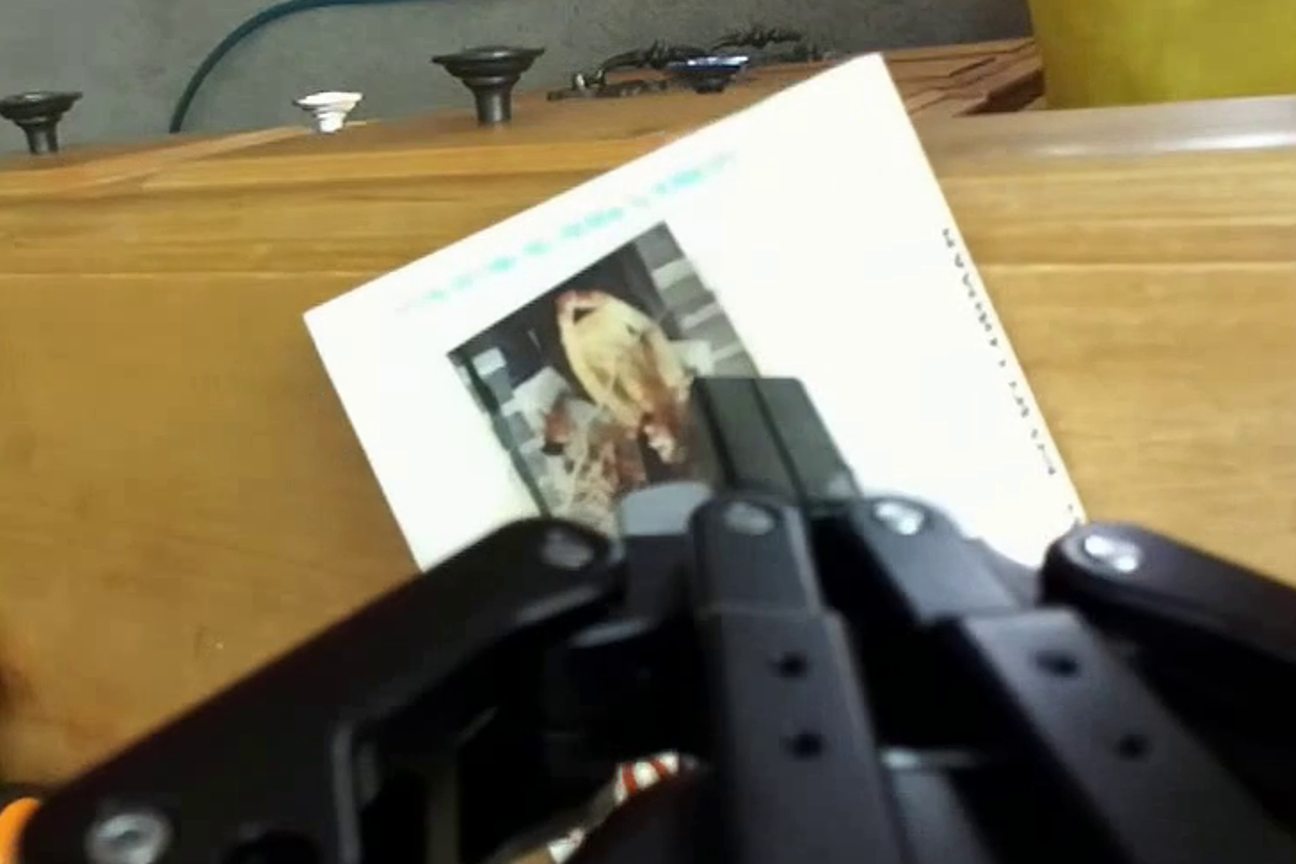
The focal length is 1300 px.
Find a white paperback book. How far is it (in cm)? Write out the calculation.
Position in the image: (751, 256)
Endpoints: (411, 548), (984, 291)
Size in pixels = √((984 - 411)² + (548 - 291)²) = 628 px
True size ≈ 9.2 cm
Distance = focal length · true size / size in pixels = 1300 · 9.2 / 628 = 19.0 cm
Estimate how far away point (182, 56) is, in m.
1.276
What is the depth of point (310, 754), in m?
0.093
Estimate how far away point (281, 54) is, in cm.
120.9
